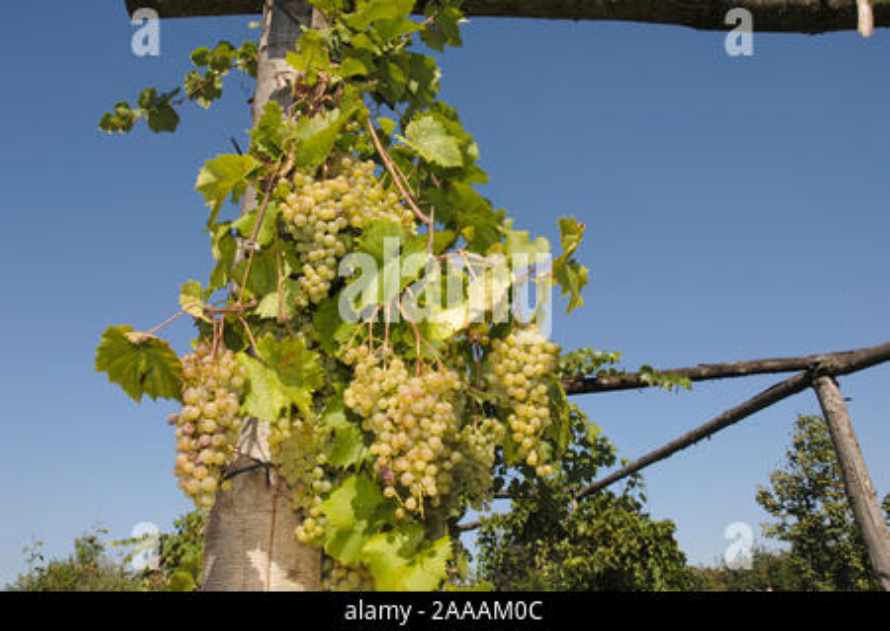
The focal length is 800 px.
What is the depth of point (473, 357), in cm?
122.7
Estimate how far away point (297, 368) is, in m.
1.154
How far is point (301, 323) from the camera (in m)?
1.260
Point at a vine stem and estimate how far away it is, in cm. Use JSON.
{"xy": [258, 226], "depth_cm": 121.1}
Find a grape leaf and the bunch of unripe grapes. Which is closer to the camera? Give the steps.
Grape leaf: pixel (570, 266), depth ~ 122.4 cm
Bunch of unripe grapes: pixel (408, 426), depth ~ 101.8 cm
Compare the depths: 101.8 < 122.4
Closer: bunch of unripe grapes
